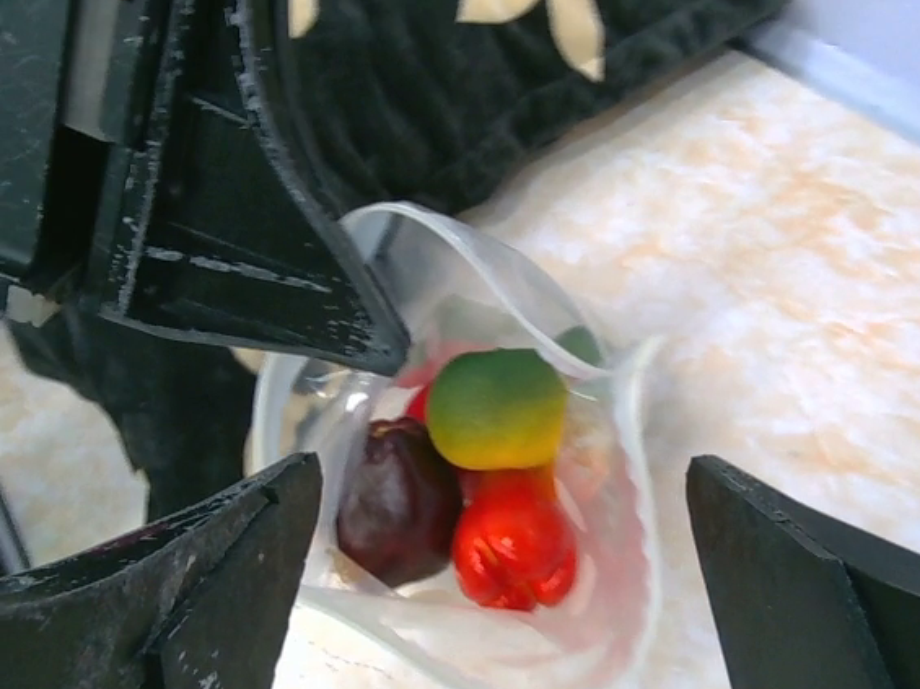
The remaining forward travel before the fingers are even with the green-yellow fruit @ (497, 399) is 9.8 cm.
